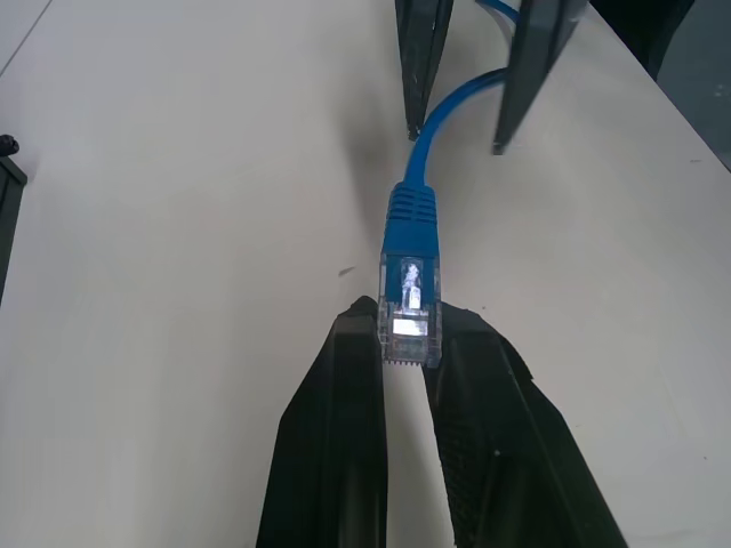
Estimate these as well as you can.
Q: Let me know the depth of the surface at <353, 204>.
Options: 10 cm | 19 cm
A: 19 cm
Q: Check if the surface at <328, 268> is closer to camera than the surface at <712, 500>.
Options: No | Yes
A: No
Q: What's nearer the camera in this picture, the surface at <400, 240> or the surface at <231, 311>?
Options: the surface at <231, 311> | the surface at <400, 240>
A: the surface at <400, 240>
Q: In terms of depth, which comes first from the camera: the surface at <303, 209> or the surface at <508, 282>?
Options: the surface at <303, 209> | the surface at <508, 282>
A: the surface at <508, 282>
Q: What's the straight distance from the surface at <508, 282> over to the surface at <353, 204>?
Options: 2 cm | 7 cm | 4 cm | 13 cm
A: 7 cm
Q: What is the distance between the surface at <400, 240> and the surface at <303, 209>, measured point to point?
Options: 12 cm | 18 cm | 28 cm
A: 12 cm
